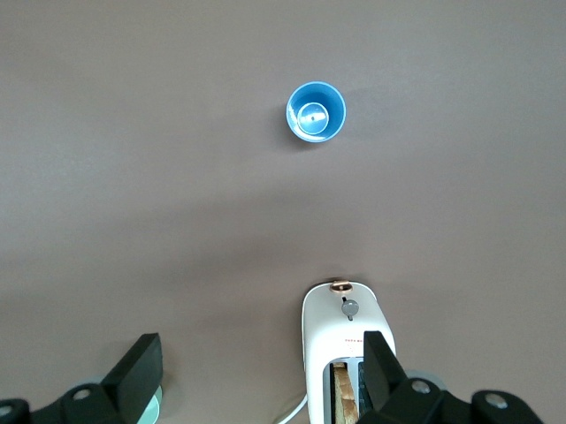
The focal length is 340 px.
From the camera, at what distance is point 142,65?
0.57 m

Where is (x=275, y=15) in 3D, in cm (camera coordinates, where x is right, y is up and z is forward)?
(-1.6, 31.8, 54.4)

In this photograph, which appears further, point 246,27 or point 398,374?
point 246,27

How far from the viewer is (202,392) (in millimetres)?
689

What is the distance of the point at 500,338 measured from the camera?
63.6cm

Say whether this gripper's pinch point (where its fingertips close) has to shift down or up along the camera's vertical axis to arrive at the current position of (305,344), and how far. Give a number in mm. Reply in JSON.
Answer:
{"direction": "down", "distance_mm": 152}

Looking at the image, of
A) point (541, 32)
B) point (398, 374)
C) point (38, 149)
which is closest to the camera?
point (398, 374)

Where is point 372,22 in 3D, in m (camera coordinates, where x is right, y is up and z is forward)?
(0.139, 0.304, 0.539)

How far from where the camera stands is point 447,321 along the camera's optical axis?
0.63 metres

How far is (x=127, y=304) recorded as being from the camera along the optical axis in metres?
0.66

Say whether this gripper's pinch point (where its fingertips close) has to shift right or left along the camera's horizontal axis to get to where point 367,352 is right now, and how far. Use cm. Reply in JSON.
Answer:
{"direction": "right", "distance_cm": 4.6}

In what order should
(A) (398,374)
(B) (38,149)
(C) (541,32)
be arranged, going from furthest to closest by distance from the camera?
1. (B) (38,149)
2. (C) (541,32)
3. (A) (398,374)

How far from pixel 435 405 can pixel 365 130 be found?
52.3 cm

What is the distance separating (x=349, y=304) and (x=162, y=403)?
0.47 meters

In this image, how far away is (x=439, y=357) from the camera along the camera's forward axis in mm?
650

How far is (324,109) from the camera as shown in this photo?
0.54m

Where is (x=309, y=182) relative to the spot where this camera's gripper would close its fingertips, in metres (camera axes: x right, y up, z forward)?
(0.052, 0.114, 0.431)

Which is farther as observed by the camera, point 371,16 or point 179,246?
point 179,246

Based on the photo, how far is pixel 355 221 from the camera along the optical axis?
605mm

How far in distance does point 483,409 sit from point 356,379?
17.07 inches

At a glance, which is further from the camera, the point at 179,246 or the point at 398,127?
the point at 179,246

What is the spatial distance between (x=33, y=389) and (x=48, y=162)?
1.564 feet

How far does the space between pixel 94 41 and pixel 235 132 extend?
278 mm

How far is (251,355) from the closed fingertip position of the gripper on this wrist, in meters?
0.55

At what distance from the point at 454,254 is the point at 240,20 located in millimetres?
540

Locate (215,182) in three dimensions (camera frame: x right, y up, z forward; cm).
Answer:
(-12.3, 5.5, 60.3)

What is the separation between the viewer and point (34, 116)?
0.59 metres
